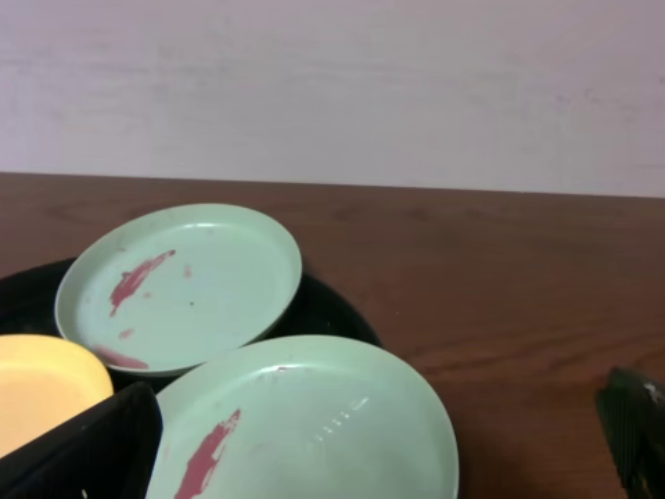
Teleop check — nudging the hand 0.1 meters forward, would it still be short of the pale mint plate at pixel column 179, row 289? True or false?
True.

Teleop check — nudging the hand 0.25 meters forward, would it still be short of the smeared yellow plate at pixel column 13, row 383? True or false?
False.

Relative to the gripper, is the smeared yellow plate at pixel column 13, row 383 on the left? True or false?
True.

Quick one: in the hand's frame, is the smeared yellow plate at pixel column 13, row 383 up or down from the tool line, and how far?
Move 0.126 meters down.

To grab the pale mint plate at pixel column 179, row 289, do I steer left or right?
Pretty sure it's left.

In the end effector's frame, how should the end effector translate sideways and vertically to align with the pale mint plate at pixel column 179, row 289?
It's 0.154 meters left and 0.110 meters down.

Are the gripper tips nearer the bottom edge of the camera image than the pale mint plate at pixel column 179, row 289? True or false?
True.

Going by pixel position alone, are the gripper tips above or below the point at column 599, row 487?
In the image, the gripper tips are above the point at column 599, row 487.

